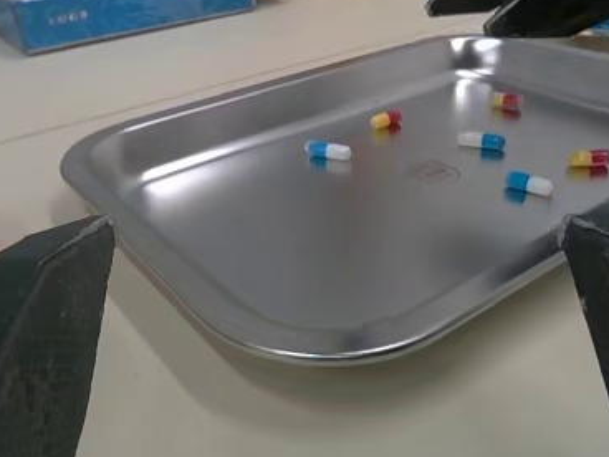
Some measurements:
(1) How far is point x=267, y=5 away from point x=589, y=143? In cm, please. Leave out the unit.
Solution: 41.7
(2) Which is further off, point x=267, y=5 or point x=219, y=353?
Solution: point x=267, y=5
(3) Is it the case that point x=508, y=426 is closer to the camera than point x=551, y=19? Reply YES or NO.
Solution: YES
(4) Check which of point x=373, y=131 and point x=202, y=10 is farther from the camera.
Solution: point x=202, y=10
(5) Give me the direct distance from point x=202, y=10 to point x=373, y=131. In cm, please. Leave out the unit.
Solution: 32.2
